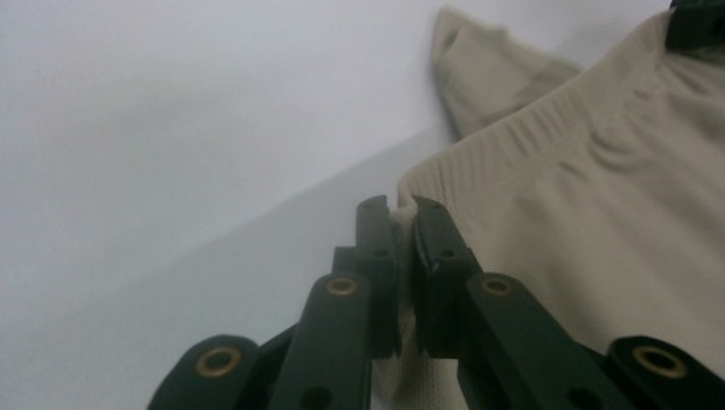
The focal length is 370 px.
shallower of the spot at pixel (488, 315) and the spot at pixel (524, 132): spot at pixel (488, 315)
shallower of the spot at pixel (110, 224) and the garment at pixel (601, 224): spot at pixel (110, 224)
shallower of the spot at pixel (613, 269) and the spot at pixel (583, 320): spot at pixel (583, 320)
the spot at pixel (541, 270) camera distance (cm): 12.9
the spot at pixel (640, 299) distance from viewpoint (cm): 12.9
estimated 3D distance, the garment at pixel (601, 224) to the spot at pixel (640, 299) (cm): 3.7
real distance the spot at pixel (583, 320) to the spot at pixel (613, 269) (cm): 3.4
direct distance the spot at pixel (524, 132)–the spot at pixel (488, 315) (cm): 12.5
